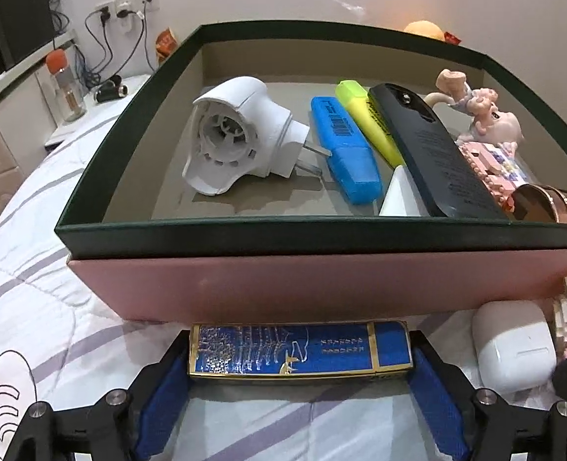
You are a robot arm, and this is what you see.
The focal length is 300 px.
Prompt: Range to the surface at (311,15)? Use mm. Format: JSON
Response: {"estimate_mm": 858}

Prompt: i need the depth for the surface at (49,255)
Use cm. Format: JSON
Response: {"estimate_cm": 13.3}

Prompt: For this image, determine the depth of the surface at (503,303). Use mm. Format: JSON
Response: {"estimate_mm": 106}

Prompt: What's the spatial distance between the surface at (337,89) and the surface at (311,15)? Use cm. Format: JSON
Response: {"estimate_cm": 91.1}

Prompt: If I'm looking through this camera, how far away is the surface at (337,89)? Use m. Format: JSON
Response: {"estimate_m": 0.209}

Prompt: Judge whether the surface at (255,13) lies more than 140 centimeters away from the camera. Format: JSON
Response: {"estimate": false}

